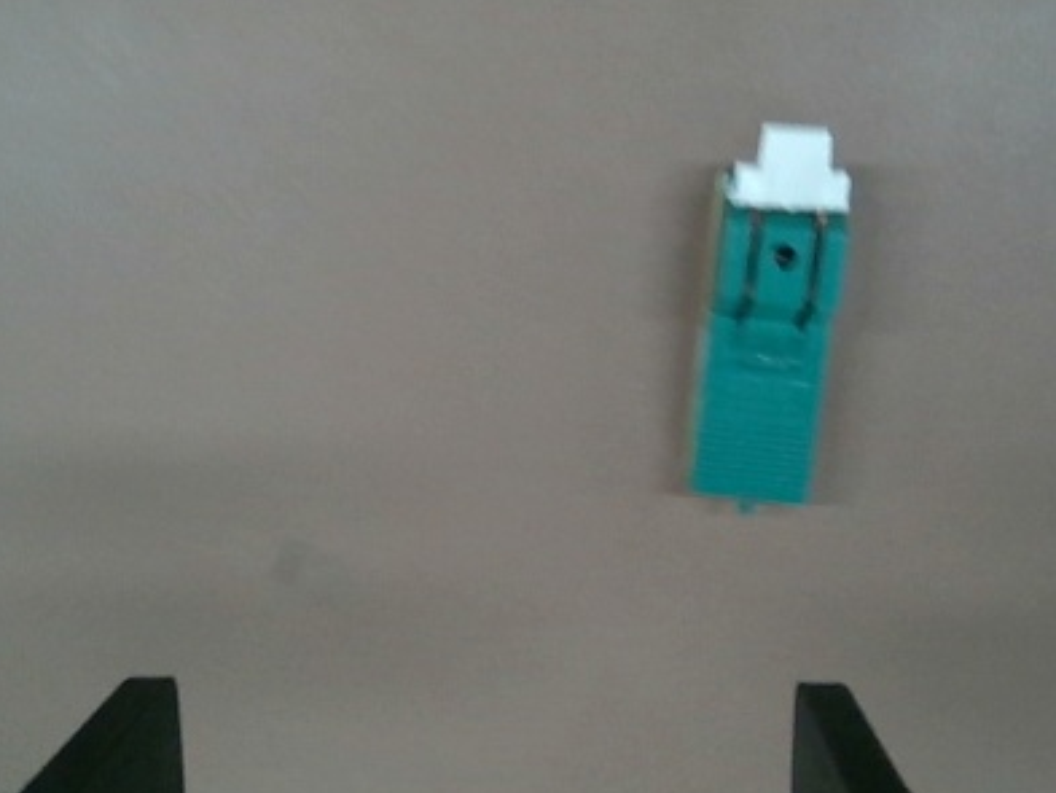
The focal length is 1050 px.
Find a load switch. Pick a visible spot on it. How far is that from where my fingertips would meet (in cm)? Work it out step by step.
Where the fingertips would meet: at (485, 741), depth ≈ 16.4 cm
Load switch: at (772, 350), depth ≈ 38.0 cm
Forward = object depth - fingertip depth = 38.0 - 16.4 = 21.6 cm
Right of the fingertips ≈ 9.1 cm
Down from the fingertips ≈ -6.1 cm
Straight-line distance = sqrt(forward^2 + right^2 + down^2) = sqrt(21.6^2 + 9.1^2 + (-6.1)^2) = 24.2 cm
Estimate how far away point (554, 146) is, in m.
0.41
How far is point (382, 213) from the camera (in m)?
0.42
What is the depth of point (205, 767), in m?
0.45
